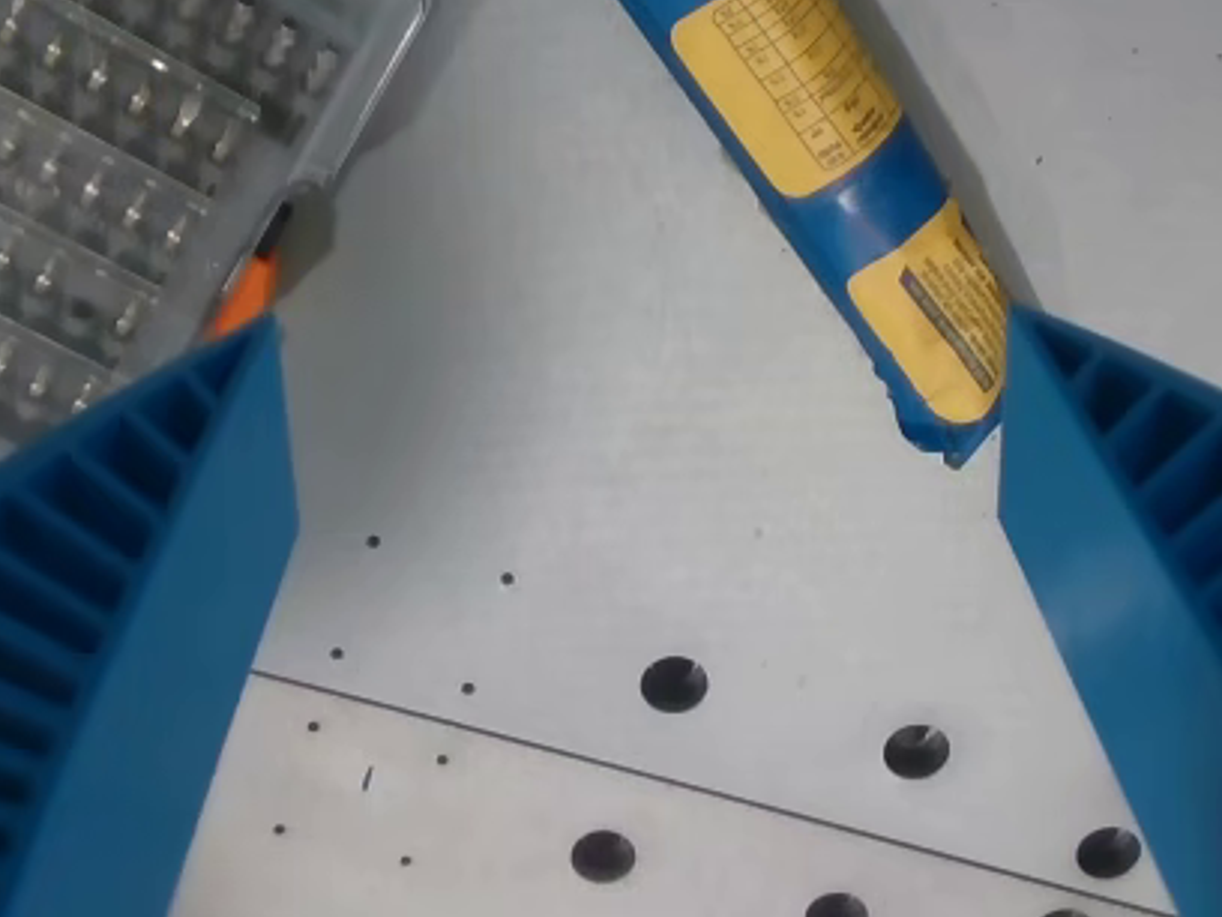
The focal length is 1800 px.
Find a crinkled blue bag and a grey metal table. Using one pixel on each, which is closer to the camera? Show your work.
Crinkled blue bag: pixel (813, 109), depth ≈ 38.7 cm
Grey metal table: pixel (588, 498), depth ≈ 46.1 cm
Depths: 38.7 < 46.1
Closer to the camera: crinkled blue bag
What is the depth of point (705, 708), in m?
0.49
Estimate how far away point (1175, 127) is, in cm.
42.1
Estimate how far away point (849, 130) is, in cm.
39.0
